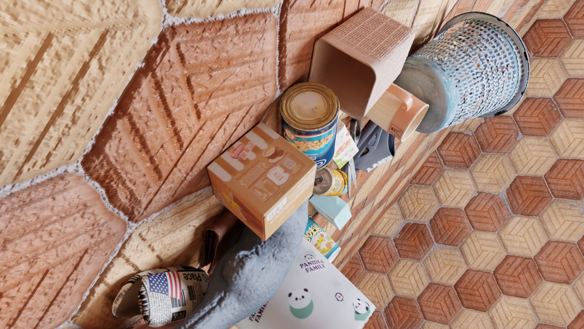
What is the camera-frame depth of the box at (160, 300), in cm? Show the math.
Edges: (112, 303), (206, 290)
Physical span across the view ≈ 12.3 cm
Apparent span = √((206 - 112)² + (303 - 290)²) = 95 px
Focal length ≈ 420 px
Distance from the camera = focal length × physical span / apparent span = 420 × 12.3 / 95 = 54.4 cm
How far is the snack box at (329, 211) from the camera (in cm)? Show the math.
Edges: (313, 194), (347, 221)
Physical span across the view ≈ 10.4 cm
Apparent span = √((347 - 313)² + (221 - 194)²) = 43 px
Distance from the camera = focal length × physical span / apparent span = 420 × 10.4 / 43 = 101.6 cm
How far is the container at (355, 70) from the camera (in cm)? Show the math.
Edges: (410, 28), (342, 111)
Physical span across the view ≈ 14.0 cm
Apparent span = √((410 - 342)² + (111 - 28)²) = 107 px
Distance from the camera = focal length × physical span / apparent span = 420 × 14.0 / 107 = 55.0 cm
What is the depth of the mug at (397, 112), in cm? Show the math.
Edges: (378, 99), (418, 126)
Physical span across the view ≈ 8.8 cm
Apparent span = √((418 - 378)² + (126 - 99)²) = 48 px
Distance from the camera = focal length × physical span / apparent span = 420 × 8.8 / 48 = 77.0 cm
